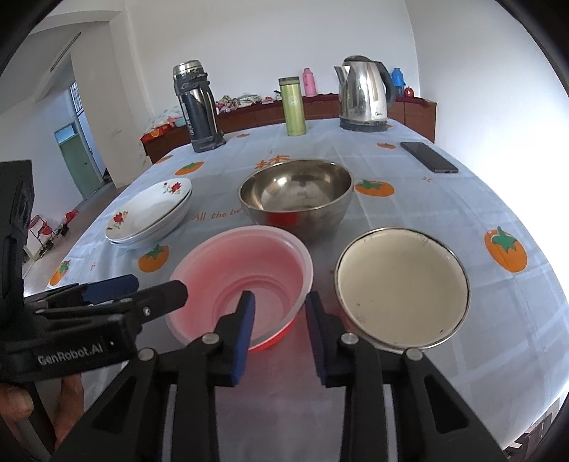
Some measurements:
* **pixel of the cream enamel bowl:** x=401, y=291
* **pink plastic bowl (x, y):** x=245, y=263
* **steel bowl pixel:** x=294, y=192
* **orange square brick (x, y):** no orange square brick in view
